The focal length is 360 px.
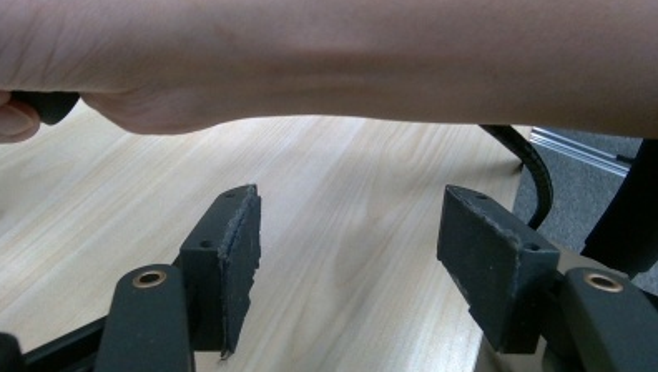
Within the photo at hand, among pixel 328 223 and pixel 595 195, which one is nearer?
pixel 328 223

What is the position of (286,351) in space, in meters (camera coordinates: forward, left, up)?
(0.153, 0.018, -0.071)

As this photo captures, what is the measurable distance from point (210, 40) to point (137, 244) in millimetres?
123

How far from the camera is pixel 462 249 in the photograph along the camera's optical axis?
9.2cm

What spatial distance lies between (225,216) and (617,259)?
0.427 metres

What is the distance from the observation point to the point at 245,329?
0.157m

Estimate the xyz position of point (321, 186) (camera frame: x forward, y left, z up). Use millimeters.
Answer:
(212, 4, -1)

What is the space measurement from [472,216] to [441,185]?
5.48 inches

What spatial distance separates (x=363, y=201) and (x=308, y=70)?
0.109 meters

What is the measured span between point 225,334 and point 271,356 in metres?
0.089

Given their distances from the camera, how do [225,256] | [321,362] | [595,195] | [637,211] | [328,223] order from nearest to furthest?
[225,256], [321,362], [328,223], [637,211], [595,195]

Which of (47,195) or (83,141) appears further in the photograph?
(83,141)

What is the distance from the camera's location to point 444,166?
232 millimetres

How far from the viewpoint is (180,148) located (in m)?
0.221

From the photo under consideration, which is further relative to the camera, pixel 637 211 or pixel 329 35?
pixel 637 211

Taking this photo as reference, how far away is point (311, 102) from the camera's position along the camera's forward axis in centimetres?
12.5

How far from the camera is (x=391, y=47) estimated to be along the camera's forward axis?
111 mm

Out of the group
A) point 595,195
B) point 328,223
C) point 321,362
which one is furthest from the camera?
point 595,195

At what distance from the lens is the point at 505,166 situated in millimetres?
237

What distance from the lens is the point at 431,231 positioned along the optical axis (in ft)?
0.654

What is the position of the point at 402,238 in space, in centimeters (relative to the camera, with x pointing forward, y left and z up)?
(19.5, -4.0, -2.8)

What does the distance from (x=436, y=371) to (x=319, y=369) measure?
1.97 inches

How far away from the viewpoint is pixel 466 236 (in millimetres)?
90
